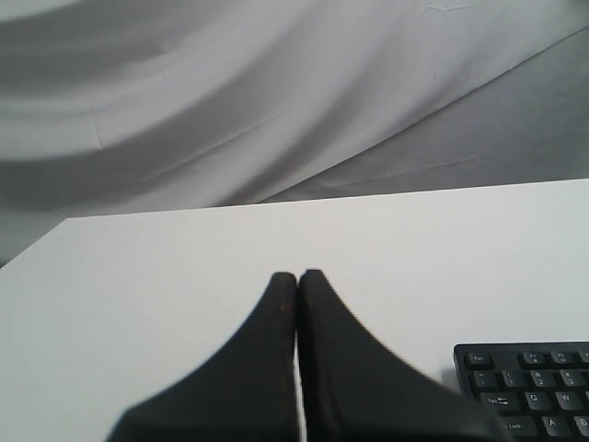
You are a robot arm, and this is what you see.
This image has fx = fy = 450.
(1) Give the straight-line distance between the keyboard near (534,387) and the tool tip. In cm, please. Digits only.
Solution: 25.2
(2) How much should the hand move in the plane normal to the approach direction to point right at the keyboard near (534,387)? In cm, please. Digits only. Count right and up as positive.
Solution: [15.5, -14.6]
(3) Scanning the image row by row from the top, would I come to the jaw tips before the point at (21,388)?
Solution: yes
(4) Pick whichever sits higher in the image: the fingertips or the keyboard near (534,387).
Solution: the fingertips
